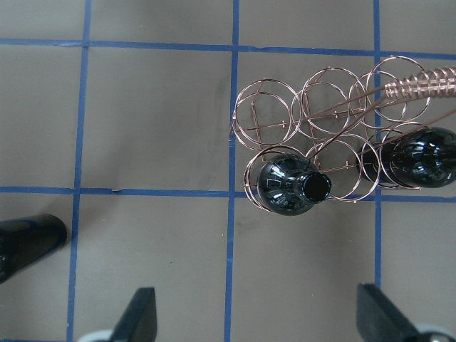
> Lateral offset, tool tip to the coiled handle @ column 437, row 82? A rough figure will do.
12 centimetres to the right
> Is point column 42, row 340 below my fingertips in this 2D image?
Yep
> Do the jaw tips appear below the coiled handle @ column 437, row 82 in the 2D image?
Yep
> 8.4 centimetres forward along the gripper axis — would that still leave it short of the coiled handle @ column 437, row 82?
Nope
